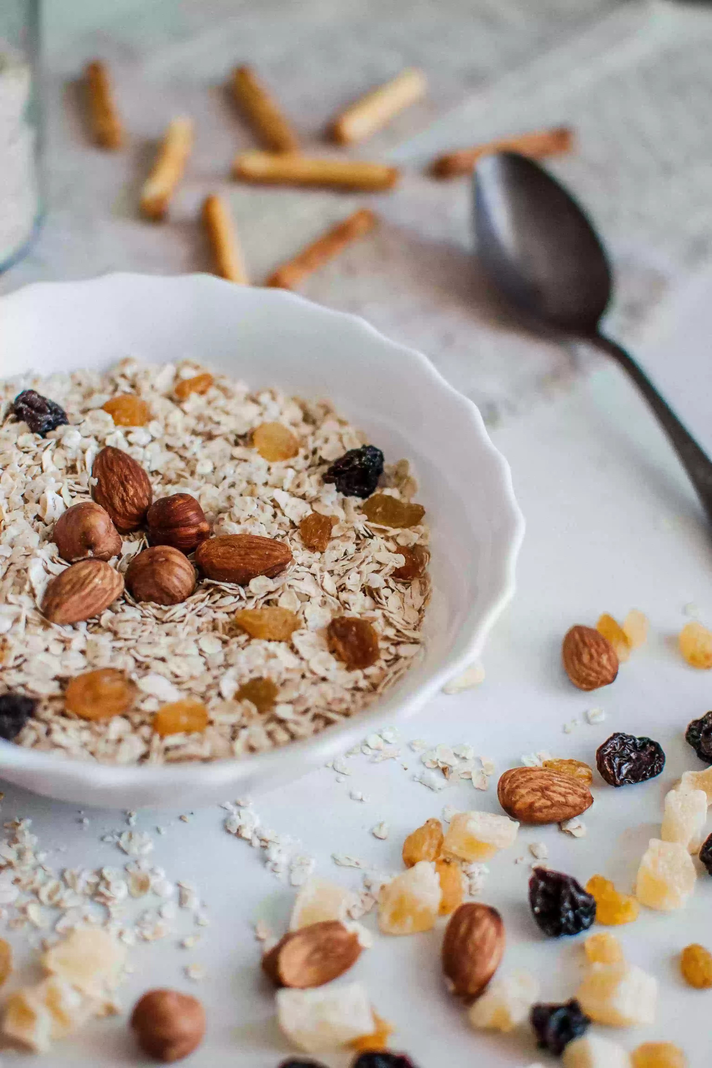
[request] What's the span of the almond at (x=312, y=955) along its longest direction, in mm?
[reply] It measures roughly 21 mm.
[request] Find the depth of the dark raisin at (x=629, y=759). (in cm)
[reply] Approximately 37.7 cm.
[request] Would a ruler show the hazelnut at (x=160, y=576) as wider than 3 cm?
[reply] No
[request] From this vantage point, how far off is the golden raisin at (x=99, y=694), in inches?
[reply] It's about 13.5 in away.
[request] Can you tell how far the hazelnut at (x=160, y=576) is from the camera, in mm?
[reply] It's 367 mm away.
